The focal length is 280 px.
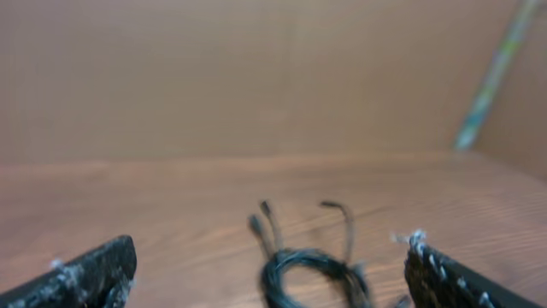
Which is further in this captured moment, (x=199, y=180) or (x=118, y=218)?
(x=199, y=180)

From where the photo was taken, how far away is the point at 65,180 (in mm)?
475

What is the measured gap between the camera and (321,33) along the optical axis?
2.024ft

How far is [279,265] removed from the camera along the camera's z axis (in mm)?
351

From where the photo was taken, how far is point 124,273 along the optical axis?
8.7 centimetres

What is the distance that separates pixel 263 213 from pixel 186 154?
0.25m

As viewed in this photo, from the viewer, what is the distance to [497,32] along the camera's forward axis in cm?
84.1

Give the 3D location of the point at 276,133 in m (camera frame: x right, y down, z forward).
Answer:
(0.004, -0.051, 0.680)

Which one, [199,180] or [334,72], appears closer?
[199,180]

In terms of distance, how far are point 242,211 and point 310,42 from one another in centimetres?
40.0

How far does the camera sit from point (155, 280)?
0.32 meters

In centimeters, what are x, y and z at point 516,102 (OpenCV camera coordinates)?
(74.1, -16.1, 84.2)

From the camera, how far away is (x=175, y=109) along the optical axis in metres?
0.56

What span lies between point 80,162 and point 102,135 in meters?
0.07

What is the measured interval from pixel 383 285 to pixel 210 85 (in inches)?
18.28

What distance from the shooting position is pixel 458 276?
69mm

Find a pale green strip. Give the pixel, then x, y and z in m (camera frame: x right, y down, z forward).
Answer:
(491, 78), at (0.705, -0.248, 0.892)

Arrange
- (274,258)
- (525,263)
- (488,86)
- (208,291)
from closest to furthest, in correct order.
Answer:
(208,291)
(274,258)
(525,263)
(488,86)
